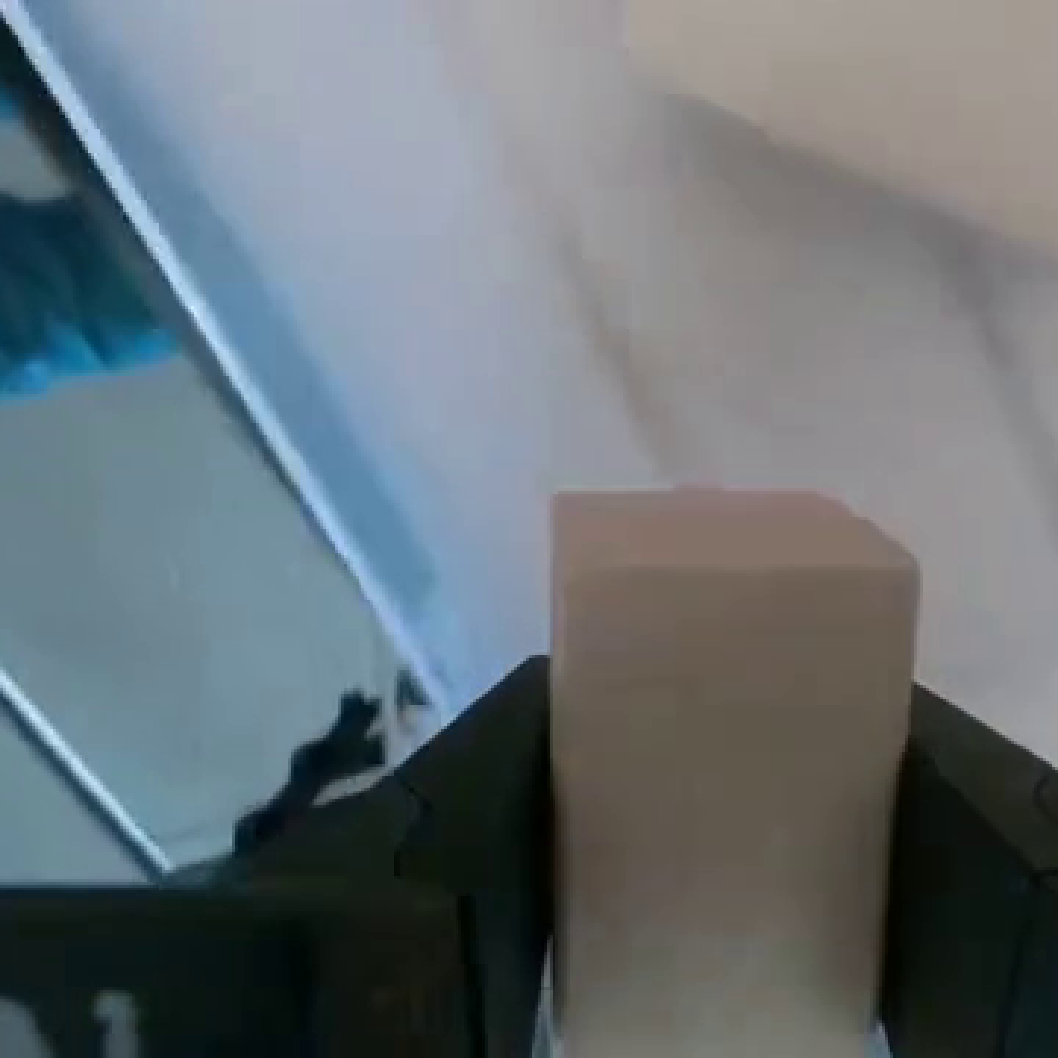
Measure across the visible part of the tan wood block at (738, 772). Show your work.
Actual size ≈ 2.9 cm
Edges: (551, 772), (897, 772)
Size in the image = 897 - 551 = 346 px
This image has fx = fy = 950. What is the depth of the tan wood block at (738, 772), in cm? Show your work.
Distance from the camera = focal length · actual size / size in the image = 950 · 2.9 / 346 = 8.0 cm
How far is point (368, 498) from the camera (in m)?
0.169
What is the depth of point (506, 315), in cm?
14.7
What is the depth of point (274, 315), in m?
0.157
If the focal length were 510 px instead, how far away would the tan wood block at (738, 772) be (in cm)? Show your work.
Distance from the camera = focal length · actual size / size in the image = 510 · 2.9 / 346 = 4.3 cm
